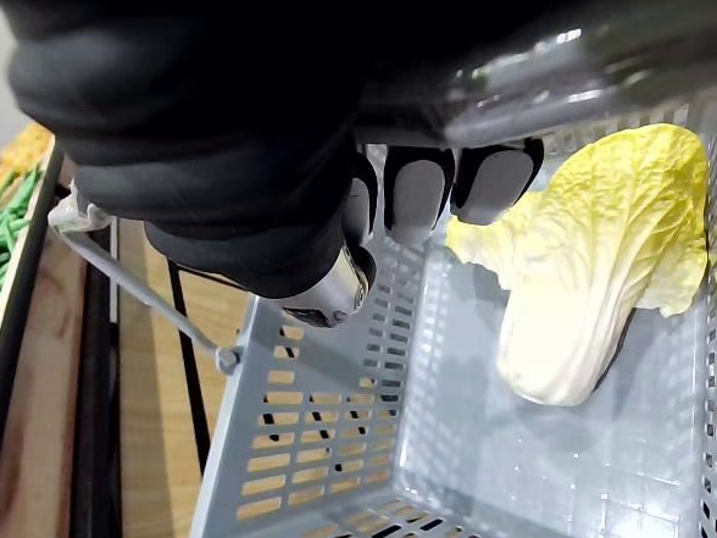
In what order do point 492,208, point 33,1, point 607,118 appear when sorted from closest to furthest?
point 33,1 → point 607,118 → point 492,208

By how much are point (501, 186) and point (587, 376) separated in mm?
197

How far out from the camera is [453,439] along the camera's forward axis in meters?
0.305

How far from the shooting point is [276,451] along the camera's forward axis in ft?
0.779

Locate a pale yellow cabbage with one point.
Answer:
[590, 267]

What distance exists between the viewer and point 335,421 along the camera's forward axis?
0.917ft

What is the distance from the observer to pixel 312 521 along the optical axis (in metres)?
0.253

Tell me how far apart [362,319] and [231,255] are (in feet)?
0.791

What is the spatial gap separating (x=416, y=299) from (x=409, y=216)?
25.1 cm

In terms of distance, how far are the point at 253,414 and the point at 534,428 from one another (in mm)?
205

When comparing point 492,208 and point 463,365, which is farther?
point 463,365

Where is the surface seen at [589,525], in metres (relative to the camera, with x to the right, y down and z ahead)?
(0.154, 0.171, 0.242)

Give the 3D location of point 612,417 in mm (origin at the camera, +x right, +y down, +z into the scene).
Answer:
(171, 101, 250)

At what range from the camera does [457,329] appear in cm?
33.2

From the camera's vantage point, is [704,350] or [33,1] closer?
[33,1]

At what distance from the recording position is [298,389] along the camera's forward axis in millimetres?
253

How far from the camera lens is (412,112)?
68mm

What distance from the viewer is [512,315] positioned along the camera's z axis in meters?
0.264
